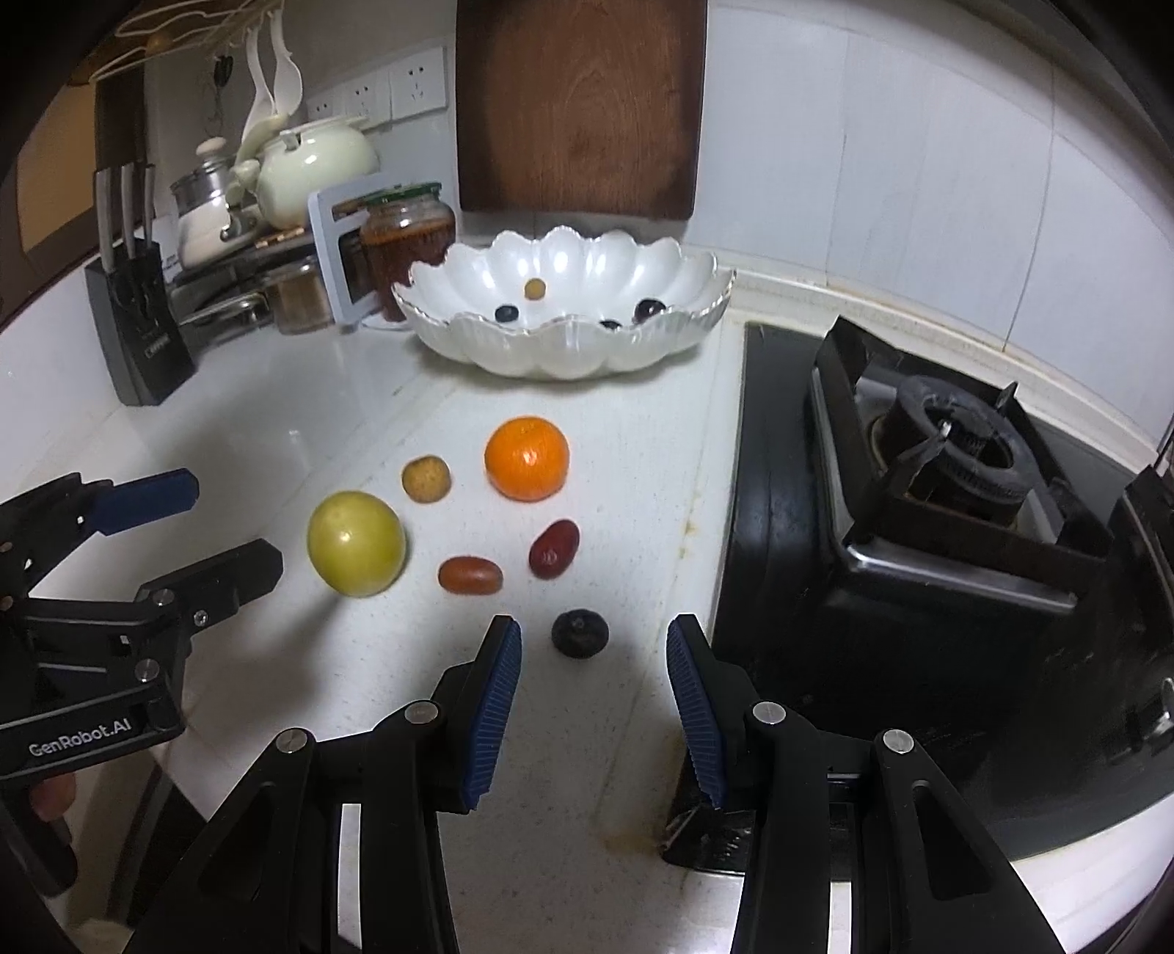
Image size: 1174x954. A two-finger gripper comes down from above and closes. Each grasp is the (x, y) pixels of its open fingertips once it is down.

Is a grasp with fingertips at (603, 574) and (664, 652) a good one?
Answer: No

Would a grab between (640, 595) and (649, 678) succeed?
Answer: No

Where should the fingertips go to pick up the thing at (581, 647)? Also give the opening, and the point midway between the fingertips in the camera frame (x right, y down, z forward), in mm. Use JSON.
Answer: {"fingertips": [[527, 640], [632, 634]], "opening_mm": 44, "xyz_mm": [-5, 55, 182]}

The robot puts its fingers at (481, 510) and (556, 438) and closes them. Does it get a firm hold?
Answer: Yes

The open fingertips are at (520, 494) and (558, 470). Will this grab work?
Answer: No

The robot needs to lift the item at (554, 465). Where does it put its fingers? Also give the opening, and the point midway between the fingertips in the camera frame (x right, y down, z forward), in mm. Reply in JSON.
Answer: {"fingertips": [[465, 485], [594, 469]], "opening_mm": 71, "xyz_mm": [-34, -15, 243]}

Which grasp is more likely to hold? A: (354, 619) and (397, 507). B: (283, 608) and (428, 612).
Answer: A

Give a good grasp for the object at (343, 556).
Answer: [[302, 560], [431, 554]]

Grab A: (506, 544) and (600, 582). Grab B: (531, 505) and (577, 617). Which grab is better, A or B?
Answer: A

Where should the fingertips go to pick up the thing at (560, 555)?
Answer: [[525, 536], [592, 576]]

